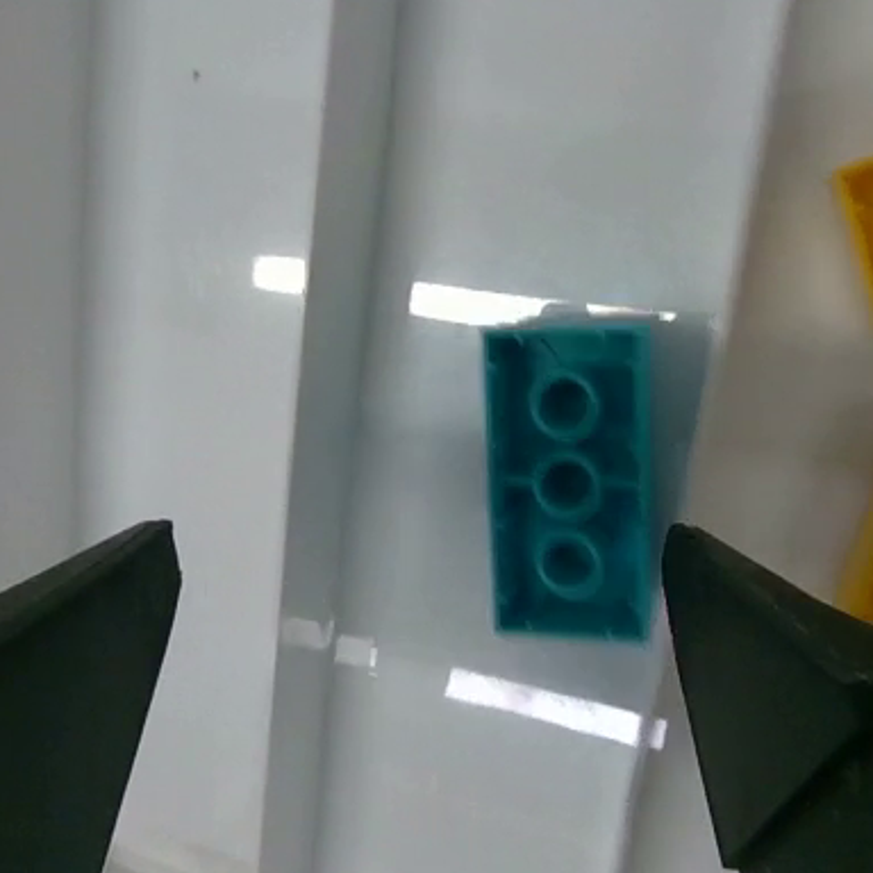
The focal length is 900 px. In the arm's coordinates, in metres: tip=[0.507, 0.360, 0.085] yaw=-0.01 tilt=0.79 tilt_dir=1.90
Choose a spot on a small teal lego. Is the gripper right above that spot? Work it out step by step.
Small teal lego: pixel (571, 471)
Going straight down, the gripper lands at: (471, 508)
Offset right in the picture ≈ 0.018 m
Offset up in the picture ≈ 0.007 m
Picture right, in the arm's axes = (cos(yaw), sin(yaw)) = (cos(-0.01), sin(-0.01)) = (1.000, -0.010)
Picture up, in the arm's axes = (-sin(yaw), cos(yaw)) = (0.010, 1.000)
Move = offset right · picture right + offset up · picture up = 0.018 · (1.000, -0.010) + 0.007 · (0.010, 1.000) = (0.018, 0.007) m
Goal = tip + move = (0.507, 0.360) + (0.018, 0.007) = (0.525, 0.367) m
Distance to move = √(0.018² + 0.007²) = 0.019 m
Lined up (within 0.02 m)? 0.019 < 0.02, so yes
